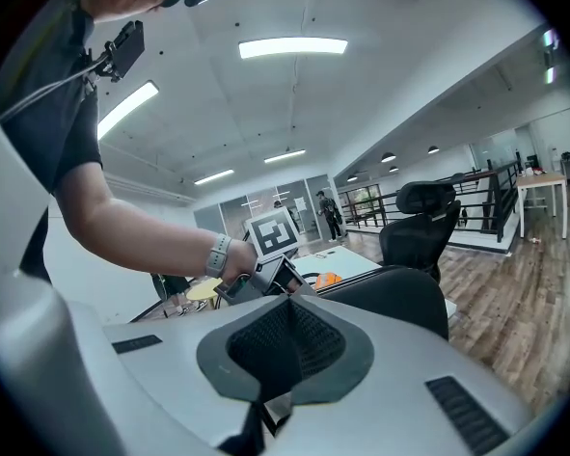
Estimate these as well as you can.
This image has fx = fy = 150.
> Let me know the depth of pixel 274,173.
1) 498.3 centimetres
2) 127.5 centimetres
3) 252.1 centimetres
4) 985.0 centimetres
1)
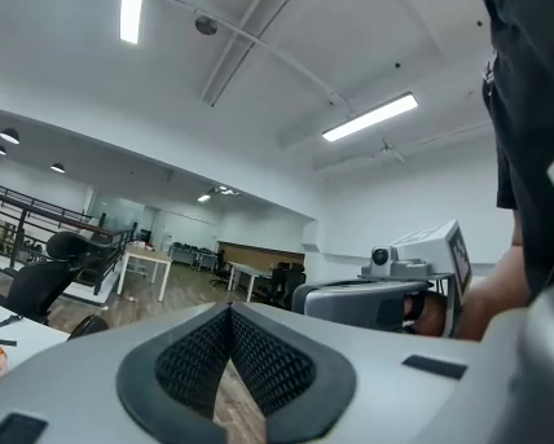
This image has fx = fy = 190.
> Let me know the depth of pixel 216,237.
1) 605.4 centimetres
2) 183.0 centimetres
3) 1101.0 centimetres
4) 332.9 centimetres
1)
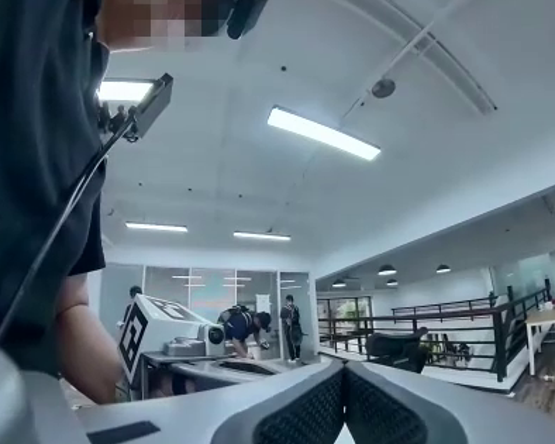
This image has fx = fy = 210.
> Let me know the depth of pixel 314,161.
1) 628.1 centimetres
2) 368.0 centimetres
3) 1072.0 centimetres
2)
